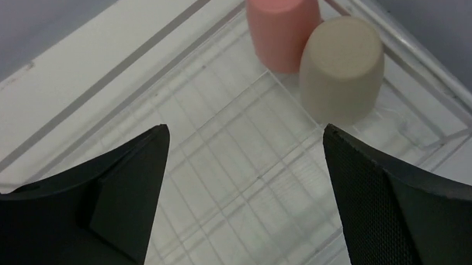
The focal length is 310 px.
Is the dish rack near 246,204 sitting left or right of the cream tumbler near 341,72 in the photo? left
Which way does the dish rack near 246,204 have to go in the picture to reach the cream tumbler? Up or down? up
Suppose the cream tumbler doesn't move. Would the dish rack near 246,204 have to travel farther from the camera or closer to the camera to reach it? closer
